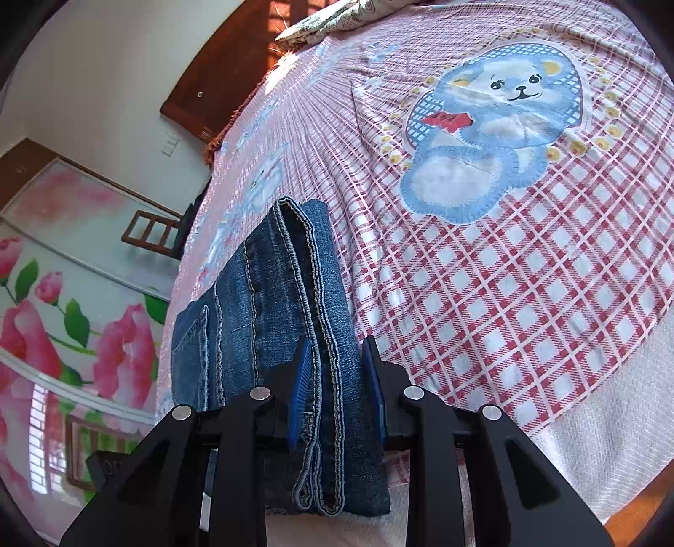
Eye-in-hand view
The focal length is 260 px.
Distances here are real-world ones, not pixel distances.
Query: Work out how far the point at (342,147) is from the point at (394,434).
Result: 23 cm.
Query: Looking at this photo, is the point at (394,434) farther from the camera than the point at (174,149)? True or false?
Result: False.
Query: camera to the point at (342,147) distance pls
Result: 22 cm.
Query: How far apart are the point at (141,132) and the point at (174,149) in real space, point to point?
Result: 34 cm.
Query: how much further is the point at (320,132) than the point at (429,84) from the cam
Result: 12 cm.
